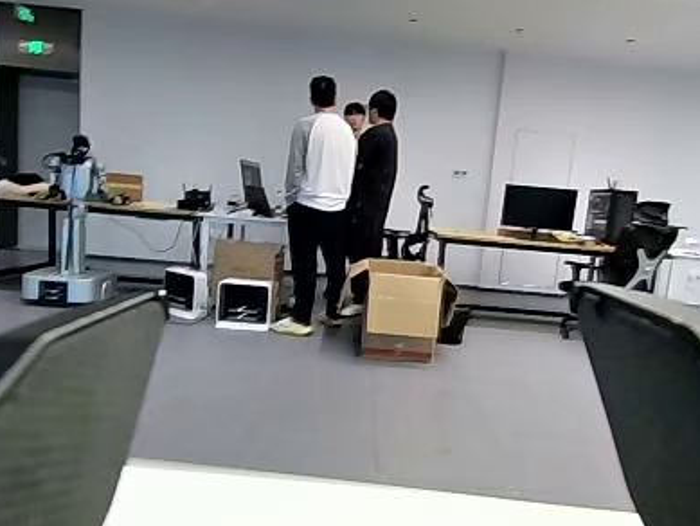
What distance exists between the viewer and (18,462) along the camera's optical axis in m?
0.063

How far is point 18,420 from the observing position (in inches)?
2.47

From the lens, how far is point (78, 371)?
0.073m

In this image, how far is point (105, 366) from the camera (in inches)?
3.13

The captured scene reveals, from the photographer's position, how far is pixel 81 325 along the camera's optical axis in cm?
7.4

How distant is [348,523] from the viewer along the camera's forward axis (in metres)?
0.398

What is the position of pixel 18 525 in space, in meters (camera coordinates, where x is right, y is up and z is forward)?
(-0.035, -0.028, 0.063)

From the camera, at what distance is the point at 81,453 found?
7.4 cm

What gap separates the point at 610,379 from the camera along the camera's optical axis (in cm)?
8.5

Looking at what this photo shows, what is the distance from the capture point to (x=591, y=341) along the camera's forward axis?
93mm
